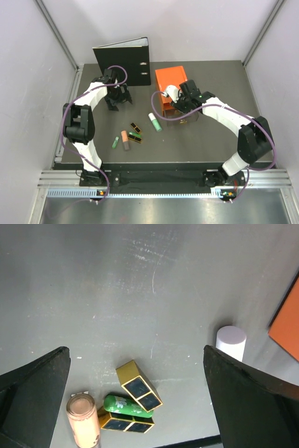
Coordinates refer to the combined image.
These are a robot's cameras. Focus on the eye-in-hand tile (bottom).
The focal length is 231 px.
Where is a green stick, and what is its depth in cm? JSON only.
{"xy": [128, 406], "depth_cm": 27.4}
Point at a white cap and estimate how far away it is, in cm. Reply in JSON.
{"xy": [231, 342], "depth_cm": 24.5}
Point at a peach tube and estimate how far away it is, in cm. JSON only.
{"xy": [84, 421], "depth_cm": 24.0}
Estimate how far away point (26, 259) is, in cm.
15.6
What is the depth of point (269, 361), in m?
0.349
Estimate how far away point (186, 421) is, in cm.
38.4
